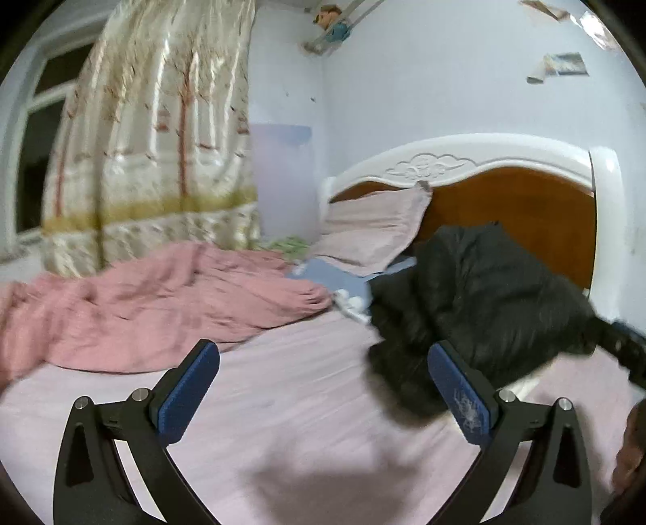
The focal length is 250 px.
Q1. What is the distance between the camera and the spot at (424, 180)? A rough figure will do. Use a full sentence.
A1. The photo places the spot at (424, 180) at a depth of 86 centimeters.

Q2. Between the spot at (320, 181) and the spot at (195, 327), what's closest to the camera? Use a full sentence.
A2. Of the spot at (195, 327) and the spot at (320, 181), the one nearer the lens is the spot at (195, 327).

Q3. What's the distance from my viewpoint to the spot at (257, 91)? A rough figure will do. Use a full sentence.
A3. The range from the camera to the spot at (257, 91) is 115 centimeters.

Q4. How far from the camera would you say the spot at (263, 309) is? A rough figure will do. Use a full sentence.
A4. The depth of the spot at (263, 309) is 57 centimeters.

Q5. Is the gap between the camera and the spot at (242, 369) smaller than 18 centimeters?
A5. nope

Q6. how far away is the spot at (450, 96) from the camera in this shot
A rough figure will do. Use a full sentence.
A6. The distance between the lens and the spot at (450, 96) is 69 centimeters.

